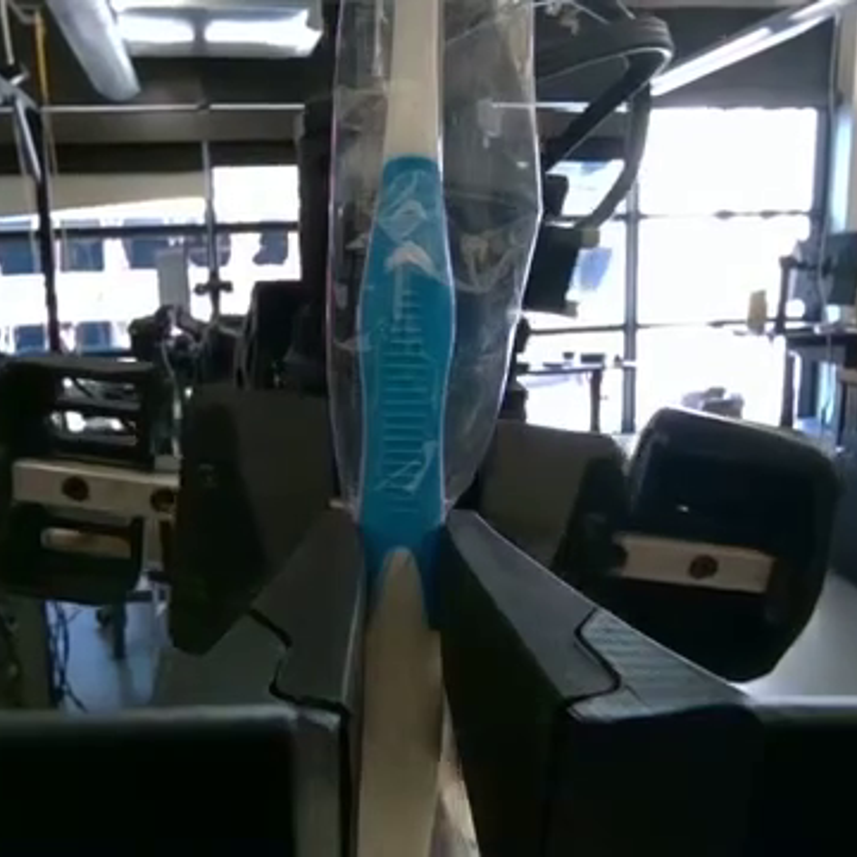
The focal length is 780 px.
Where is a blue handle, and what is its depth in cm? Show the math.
Location: (405, 324)
Opposite edges: (405, 155), (405, 548)
Size in the image = 548 − 155 = 393 px
True size ≈ 5.2 cm
Distance = focal length × true size / size in the image = 780 × 5.2 / 393 = 10.3 cm
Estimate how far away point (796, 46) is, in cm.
421.6
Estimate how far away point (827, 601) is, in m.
3.089
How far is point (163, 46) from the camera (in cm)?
376.8
